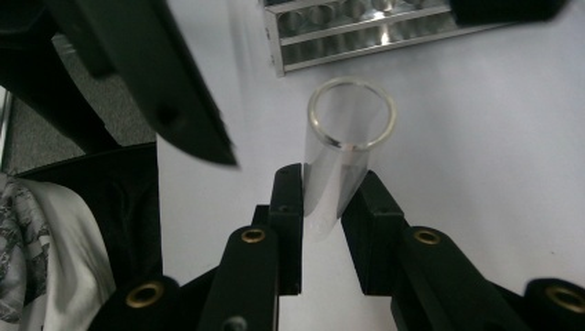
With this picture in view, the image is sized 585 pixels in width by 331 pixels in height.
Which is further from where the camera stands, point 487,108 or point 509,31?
point 509,31

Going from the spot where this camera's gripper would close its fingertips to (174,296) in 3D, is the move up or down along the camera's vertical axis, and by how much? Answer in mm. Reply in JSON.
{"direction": "down", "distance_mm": 17}

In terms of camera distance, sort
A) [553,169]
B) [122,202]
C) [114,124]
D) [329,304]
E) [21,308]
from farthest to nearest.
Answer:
[114,124], [122,202], [21,308], [553,169], [329,304]

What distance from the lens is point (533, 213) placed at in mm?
204

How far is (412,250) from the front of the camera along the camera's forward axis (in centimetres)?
6.3

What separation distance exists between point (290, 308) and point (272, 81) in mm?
174

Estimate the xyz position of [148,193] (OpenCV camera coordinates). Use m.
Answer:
(-0.166, 0.033, 0.345)

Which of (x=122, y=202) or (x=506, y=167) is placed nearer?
(x=506, y=167)

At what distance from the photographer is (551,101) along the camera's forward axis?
9.12 inches

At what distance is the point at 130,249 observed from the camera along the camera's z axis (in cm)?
31.9

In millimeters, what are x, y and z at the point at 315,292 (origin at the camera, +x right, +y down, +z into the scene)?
(15, 84, 196)

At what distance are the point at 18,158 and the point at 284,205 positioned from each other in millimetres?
1321

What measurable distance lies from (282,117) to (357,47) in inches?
3.31

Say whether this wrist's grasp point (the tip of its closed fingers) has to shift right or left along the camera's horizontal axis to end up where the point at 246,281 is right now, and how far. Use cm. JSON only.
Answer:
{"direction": "left", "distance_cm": 1.7}

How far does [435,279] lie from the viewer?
0.055 m

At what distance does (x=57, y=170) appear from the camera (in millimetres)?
436

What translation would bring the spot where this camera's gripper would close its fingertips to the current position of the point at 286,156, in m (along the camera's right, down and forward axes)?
(-0.013, -0.013, 0.118)

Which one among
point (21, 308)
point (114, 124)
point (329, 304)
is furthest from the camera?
point (114, 124)

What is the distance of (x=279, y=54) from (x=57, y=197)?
0.286 meters

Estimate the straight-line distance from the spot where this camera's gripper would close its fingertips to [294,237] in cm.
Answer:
4.0

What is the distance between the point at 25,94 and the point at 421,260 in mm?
464

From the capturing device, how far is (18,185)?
30.4 cm

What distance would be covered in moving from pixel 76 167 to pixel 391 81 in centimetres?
44.2

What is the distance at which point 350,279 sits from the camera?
0.647 ft

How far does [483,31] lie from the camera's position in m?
0.257

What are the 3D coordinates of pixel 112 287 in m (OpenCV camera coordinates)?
(-0.181, 0.123, 0.300)

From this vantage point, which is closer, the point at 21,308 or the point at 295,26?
the point at 295,26
